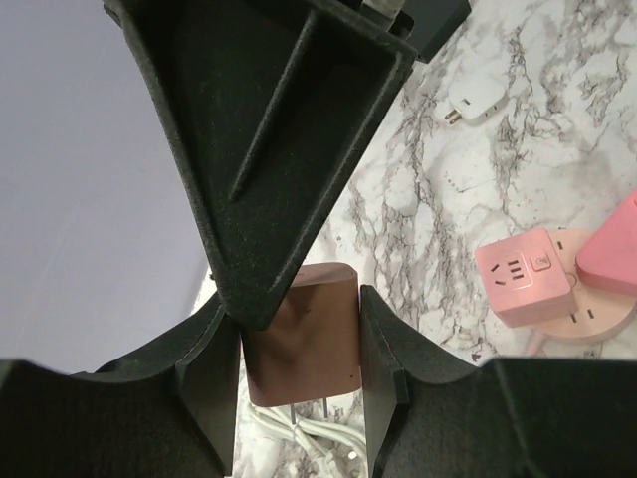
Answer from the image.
Which side of the jaws is the pink square socket cube seen at <528, 286> on in the picture, left or right? Right
Is 0.17 m forward too short, in the sense that the gripper's fingertips would stop short of the pink triangular power strip seen at <607, 261>? Nope
Gripper fixed: must the pink triangular power strip seen at <607, 261> move left to align with it? Yep
